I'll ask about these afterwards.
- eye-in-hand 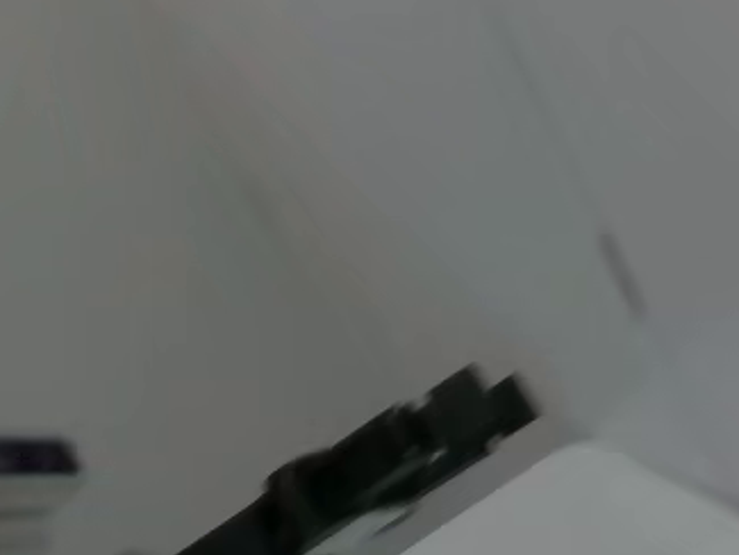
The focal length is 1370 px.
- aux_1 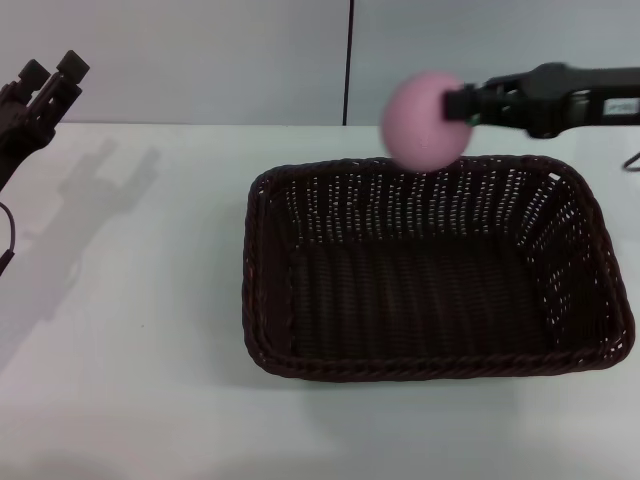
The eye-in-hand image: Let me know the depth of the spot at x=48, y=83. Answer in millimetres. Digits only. 1241
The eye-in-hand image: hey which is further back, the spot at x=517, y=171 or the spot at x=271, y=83 spot at x=271, y=83
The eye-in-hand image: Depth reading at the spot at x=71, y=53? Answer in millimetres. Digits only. 1244
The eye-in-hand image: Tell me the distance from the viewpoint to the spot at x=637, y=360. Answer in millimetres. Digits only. 748
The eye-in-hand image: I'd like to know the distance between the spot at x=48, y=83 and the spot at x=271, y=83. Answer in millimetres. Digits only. 261
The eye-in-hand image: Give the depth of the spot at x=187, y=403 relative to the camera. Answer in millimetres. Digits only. 1326
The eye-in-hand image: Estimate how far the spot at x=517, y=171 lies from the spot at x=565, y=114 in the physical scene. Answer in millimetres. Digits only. 90
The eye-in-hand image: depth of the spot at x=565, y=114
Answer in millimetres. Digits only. 664
